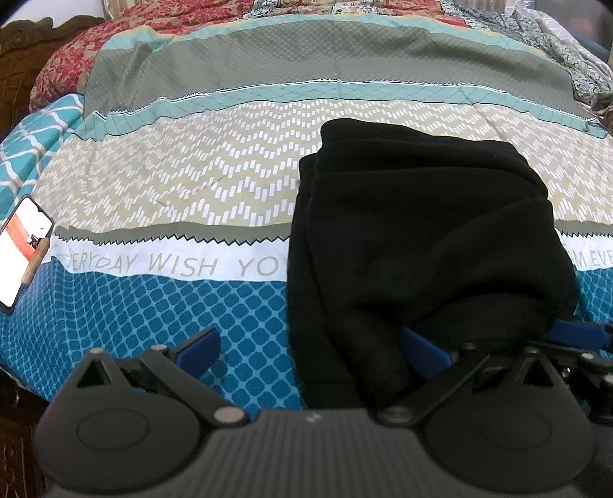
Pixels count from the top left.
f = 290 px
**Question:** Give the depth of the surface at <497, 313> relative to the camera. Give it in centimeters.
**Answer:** 13 centimeters

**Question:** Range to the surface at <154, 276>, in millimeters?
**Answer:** 213 millimeters

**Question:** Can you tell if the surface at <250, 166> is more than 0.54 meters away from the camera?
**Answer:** Nope

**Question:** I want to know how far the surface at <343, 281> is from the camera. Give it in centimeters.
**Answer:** 15 centimeters

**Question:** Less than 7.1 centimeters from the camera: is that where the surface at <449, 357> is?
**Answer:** Nope

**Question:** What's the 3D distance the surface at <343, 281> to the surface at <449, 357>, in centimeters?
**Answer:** 7 centimeters

